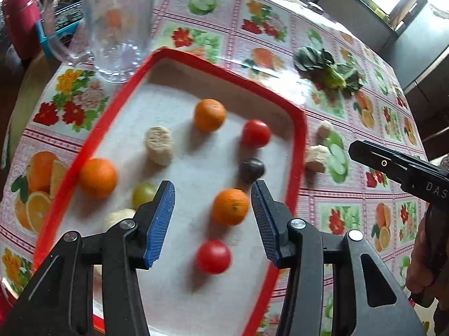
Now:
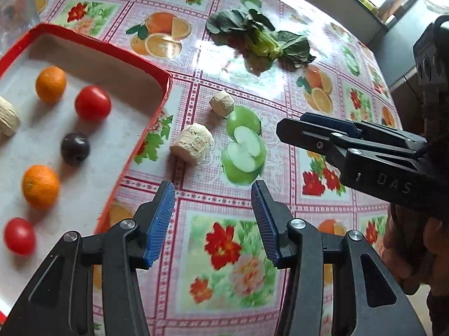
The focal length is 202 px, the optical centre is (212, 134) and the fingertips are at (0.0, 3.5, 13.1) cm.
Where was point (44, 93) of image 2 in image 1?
[209, 124]
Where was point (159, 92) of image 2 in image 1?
[289, 123]
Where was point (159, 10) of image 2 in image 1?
[258, 46]
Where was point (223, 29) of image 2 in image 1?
[307, 66]
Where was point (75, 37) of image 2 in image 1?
[210, 68]
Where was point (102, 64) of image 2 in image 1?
[233, 96]
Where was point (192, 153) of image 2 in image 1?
[324, 165]
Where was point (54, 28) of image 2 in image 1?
[181, 55]
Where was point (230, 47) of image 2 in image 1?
[312, 81]
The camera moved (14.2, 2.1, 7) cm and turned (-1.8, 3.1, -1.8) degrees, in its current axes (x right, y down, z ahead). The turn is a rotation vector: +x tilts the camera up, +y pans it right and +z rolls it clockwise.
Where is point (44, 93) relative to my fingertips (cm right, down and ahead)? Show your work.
In image 1: (209, 124)
Lens distortion: too large to triangulate
Depth ≈ 13.5 cm
Right of the camera ≈ -15.5 cm
Down from the camera ≈ -3.7 cm
Offset = (right, down, depth) − fingertips = (-15.5, -3.7, 13.5) − (0.0, 3.5, 13.1) = (-15.5, -7.2, 0.4) cm
Would closing now pinch that exact spot? no
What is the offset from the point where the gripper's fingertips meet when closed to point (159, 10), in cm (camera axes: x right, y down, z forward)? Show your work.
In image 1: (258, 46)
Lens distortion: too large to triangulate
Depth ≈ 24.4 cm
Right of the camera ≈ -7.6 cm
Down from the camera ≈ -17.8 cm
Offset = (right, down, depth) − fingertips = (-7.6, -17.8, 24.4) − (0.0, 3.5, 13.1) = (-7.6, -21.3, 11.3) cm
Would closing now pinch that exact spot? no
